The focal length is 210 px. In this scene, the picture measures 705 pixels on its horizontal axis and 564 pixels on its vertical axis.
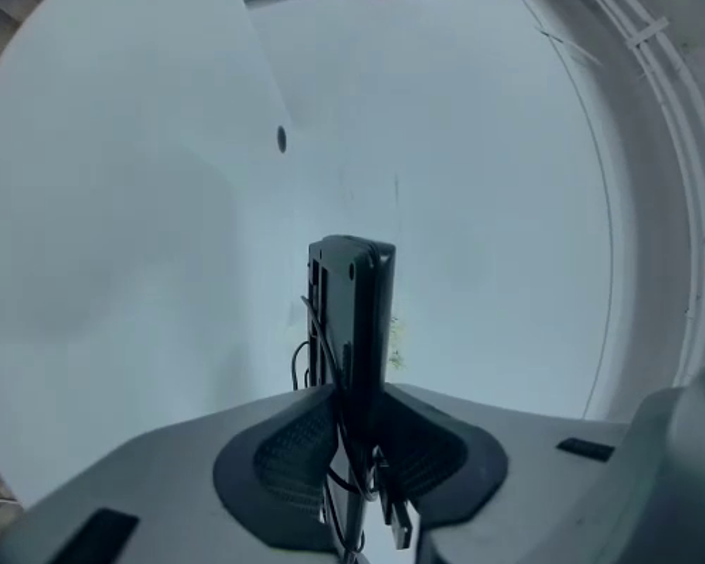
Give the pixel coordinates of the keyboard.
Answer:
(353,325)

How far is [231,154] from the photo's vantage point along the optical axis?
0.279 meters

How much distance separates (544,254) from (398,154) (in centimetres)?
63.7

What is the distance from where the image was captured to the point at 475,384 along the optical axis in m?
0.643

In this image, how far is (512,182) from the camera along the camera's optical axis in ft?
1.929

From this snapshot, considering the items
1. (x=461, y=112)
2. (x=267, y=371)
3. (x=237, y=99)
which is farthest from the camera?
(x=461, y=112)

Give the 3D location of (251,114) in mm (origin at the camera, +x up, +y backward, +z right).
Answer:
(312, -316, -192)

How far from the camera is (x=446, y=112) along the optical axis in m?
0.570

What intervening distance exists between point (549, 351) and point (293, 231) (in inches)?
41.17

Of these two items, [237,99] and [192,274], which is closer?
[192,274]

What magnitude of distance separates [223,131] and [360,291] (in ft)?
1.095

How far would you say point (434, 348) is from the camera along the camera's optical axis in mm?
632

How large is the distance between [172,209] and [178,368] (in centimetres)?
16.6

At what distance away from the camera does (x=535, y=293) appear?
0.619 meters

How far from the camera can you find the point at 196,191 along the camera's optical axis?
8.37 inches

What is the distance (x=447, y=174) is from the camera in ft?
1.928

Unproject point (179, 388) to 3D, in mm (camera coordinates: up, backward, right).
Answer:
(-114, -180, -185)
